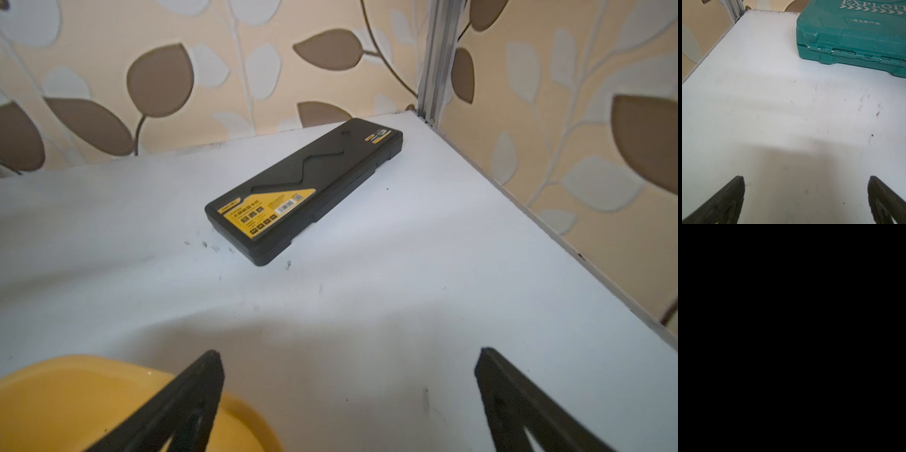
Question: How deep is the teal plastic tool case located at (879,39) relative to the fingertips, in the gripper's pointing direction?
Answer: about 13.6 cm

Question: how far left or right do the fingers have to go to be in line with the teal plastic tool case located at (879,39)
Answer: 10.2 cm right

